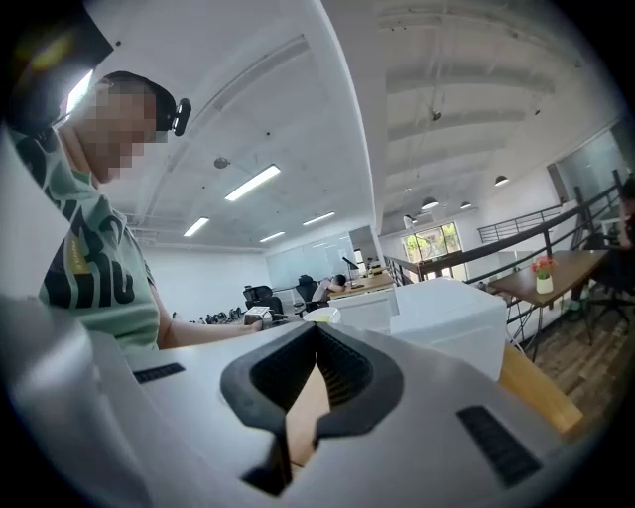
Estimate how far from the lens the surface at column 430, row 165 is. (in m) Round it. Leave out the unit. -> 3.9
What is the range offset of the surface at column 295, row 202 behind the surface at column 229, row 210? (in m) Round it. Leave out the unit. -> 0.8
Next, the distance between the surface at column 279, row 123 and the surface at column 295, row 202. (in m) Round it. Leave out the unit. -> 3.2
